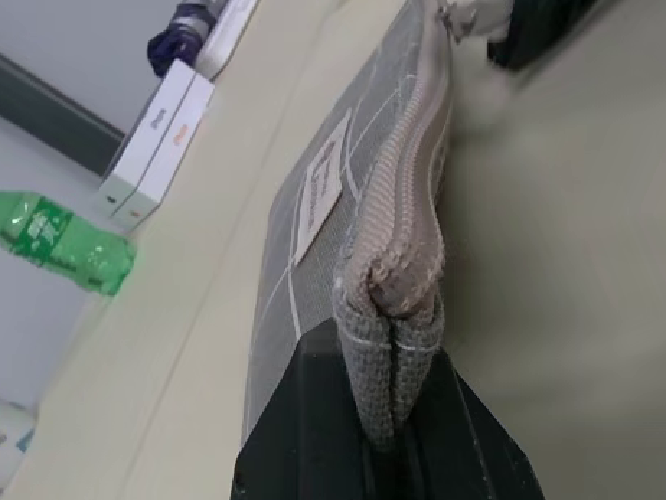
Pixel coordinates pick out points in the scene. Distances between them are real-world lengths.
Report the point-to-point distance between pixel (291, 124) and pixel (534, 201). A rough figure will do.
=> ~23 cm
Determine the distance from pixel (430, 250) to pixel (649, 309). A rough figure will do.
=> ~6 cm
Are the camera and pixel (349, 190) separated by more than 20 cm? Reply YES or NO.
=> NO
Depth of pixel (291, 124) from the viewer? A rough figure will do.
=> ~35 cm
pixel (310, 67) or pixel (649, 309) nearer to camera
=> Pixel (649, 309)
